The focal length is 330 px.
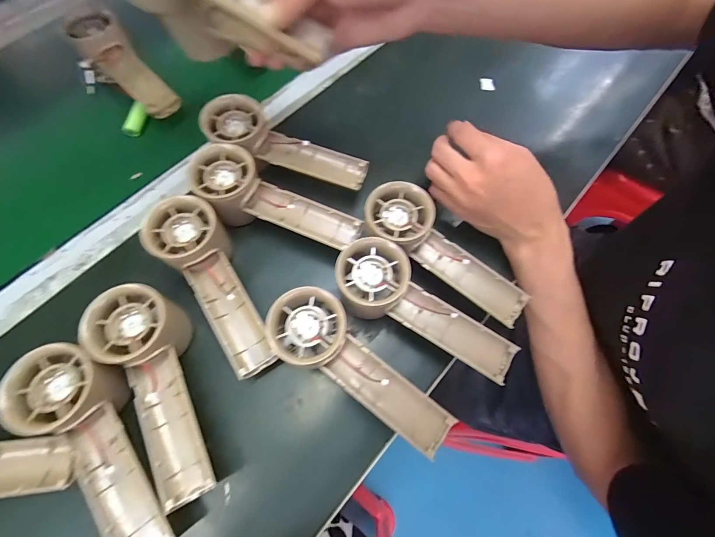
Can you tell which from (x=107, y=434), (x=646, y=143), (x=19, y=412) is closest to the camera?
(x=19, y=412)

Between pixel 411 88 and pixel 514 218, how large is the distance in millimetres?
228

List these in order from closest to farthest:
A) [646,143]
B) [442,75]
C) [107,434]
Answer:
1. [107,434]
2. [442,75]
3. [646,143]

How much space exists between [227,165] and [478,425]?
0.46 meters

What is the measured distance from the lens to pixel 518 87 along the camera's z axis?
0.42 metres

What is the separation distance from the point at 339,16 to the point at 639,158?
72.0 cm

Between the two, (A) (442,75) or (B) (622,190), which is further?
(B) (622,190)

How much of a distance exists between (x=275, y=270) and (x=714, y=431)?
0.35 meters

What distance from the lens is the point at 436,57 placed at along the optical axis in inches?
15.24

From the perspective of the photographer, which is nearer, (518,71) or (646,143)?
(518,71)

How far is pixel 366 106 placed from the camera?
0.41m

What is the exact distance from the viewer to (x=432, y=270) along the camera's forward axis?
29.0 cm

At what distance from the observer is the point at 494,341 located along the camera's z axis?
0.27 meters

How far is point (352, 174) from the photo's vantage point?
1.090 feet

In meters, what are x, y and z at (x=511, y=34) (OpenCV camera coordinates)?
(0.127, -0.194, 0.276)

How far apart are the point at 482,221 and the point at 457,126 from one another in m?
0.09

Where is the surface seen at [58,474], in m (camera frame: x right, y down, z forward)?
(-0.214, 0.148, 0.239)

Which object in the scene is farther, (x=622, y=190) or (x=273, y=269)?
(x=622, y=190)

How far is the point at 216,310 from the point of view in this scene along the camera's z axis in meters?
0.28

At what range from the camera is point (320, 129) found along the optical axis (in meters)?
0.41

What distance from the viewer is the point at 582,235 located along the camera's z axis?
533mm

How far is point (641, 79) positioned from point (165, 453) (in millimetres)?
609

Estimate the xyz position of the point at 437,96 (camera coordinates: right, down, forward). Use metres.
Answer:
(0.101, -0.217, 0.421)
